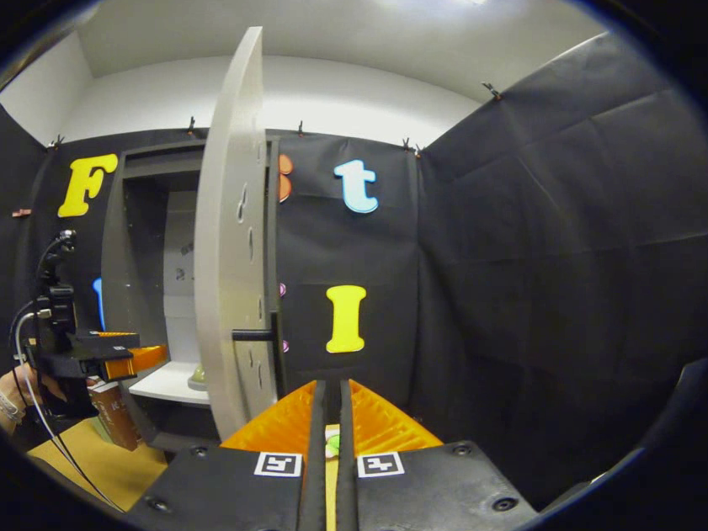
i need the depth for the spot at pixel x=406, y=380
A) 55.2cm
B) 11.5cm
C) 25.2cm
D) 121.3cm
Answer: D) 121.3cm
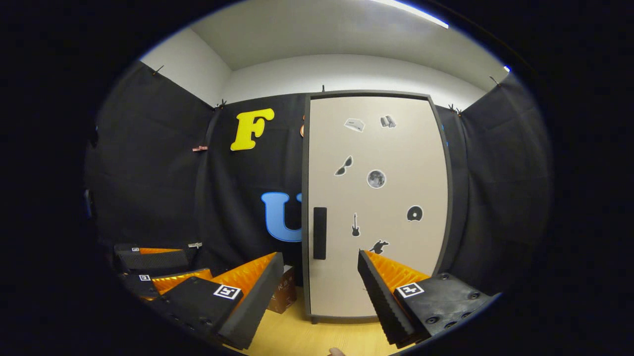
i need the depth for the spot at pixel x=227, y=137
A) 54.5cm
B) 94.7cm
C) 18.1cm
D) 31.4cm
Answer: B) 94.7cm
